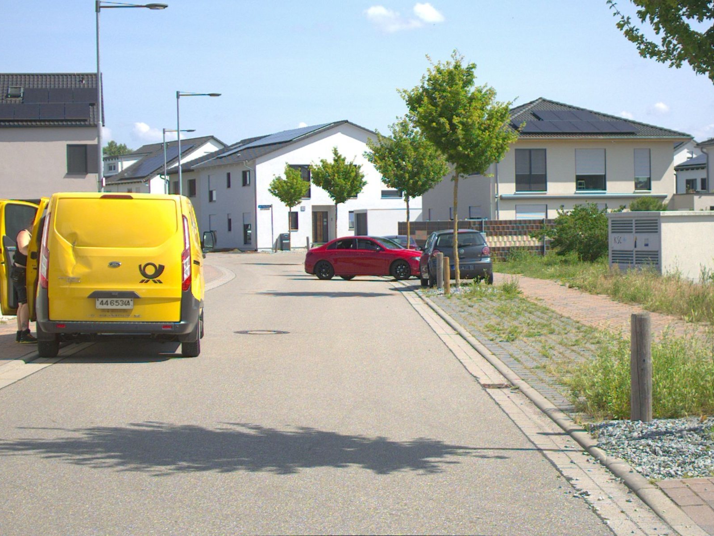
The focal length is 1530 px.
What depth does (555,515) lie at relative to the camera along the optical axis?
858cm

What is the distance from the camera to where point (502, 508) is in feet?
29.0

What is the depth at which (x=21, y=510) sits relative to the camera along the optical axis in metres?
8.58

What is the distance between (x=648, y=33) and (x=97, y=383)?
7.44 metres

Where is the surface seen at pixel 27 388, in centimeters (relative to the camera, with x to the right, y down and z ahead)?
(-329, 119, 1533)

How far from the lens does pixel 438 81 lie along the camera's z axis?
3533cm

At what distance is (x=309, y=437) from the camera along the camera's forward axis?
38.4 feet

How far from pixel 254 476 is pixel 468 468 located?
147 centimetres

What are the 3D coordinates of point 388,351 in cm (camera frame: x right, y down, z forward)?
(42, 107, 1984)

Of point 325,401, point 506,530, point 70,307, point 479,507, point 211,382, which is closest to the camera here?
point 506,530

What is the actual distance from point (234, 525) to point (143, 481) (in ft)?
5.20

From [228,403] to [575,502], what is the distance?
5.71 metres

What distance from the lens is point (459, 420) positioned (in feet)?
41.9

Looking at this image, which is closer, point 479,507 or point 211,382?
point 479,507

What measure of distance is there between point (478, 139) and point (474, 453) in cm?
2404

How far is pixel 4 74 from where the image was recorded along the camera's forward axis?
247ft

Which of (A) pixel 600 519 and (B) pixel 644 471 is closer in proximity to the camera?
(A) pixel 600 519

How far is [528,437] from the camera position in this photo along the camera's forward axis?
38.7 ft

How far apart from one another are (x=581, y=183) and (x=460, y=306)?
4674cm

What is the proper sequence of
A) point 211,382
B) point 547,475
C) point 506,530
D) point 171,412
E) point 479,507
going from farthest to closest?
point 211,382 → point 171,412 → point 547,475 → point 479,507 → point 506,530

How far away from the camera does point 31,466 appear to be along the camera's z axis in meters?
10.2

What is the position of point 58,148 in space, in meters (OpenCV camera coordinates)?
(-13.88, -5.51, 71.19)

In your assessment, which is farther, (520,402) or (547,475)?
(520,402)
